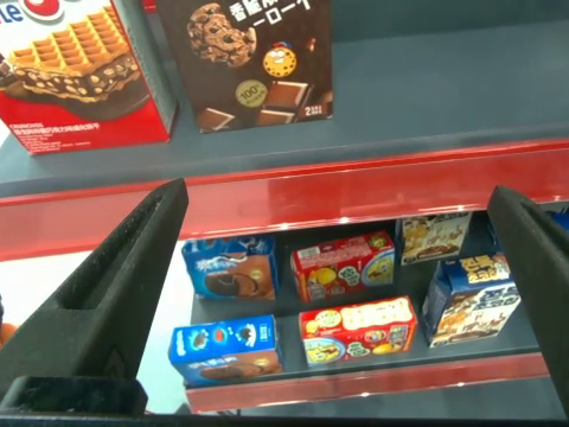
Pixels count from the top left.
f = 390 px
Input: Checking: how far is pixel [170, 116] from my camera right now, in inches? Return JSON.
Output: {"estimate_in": 10.0}
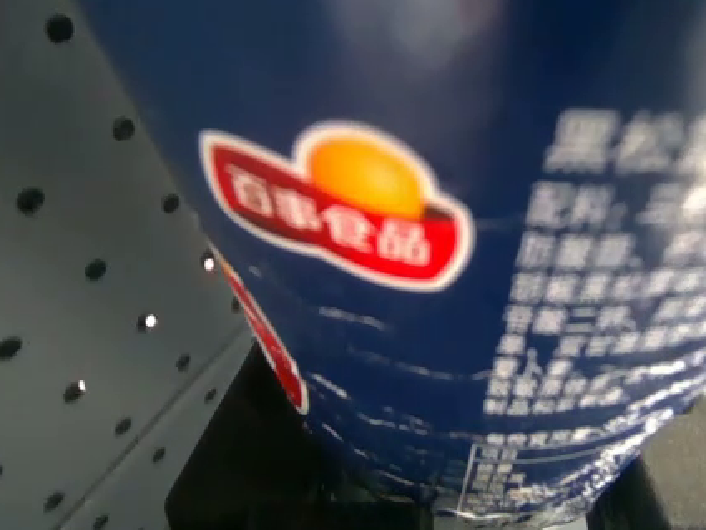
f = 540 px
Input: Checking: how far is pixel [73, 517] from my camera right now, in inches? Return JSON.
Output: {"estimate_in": 6.3}
